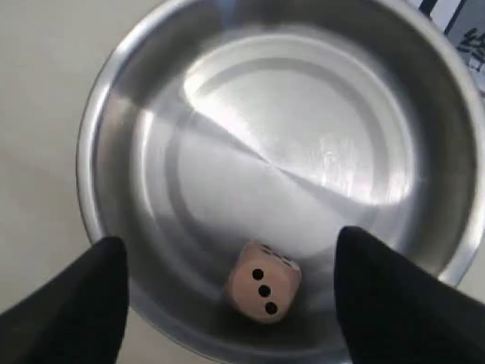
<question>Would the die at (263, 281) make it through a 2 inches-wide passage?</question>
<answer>yes</answer>
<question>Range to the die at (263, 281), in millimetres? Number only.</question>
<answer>209</answer>
